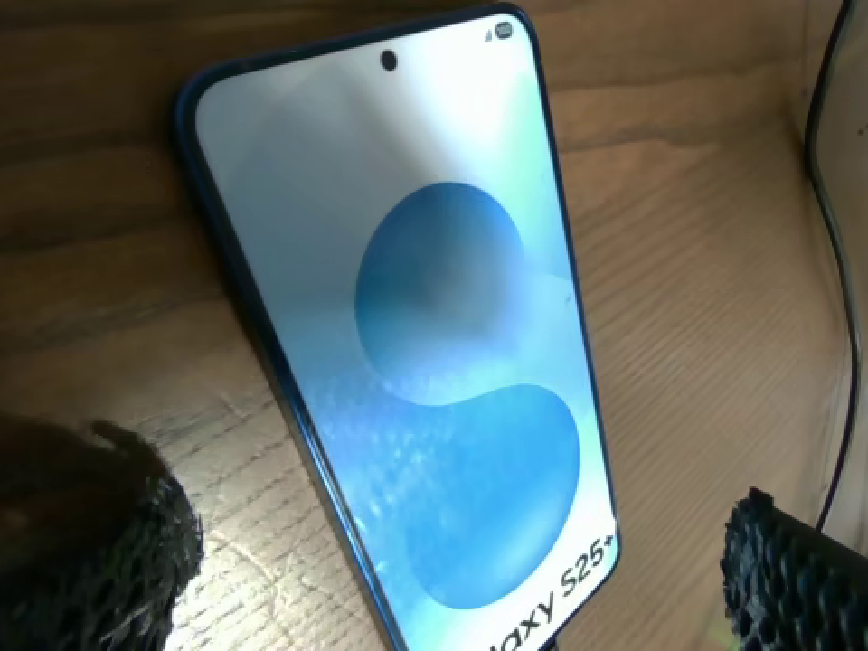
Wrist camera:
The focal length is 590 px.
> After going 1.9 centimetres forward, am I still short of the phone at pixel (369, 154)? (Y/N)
Y.
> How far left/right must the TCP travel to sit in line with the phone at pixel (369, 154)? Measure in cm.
Left 1.4 centimetres.
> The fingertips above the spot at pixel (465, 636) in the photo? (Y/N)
Y.
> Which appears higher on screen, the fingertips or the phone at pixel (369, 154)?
The phone at pixel (369, 154).
